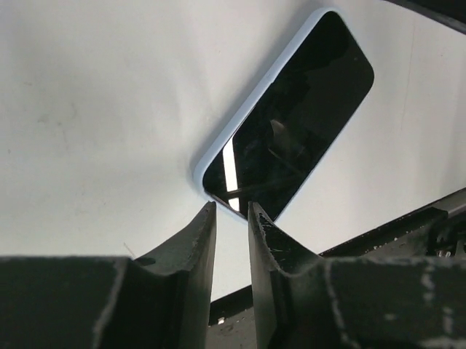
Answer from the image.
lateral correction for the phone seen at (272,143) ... right
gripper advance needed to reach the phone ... 56 millimeters
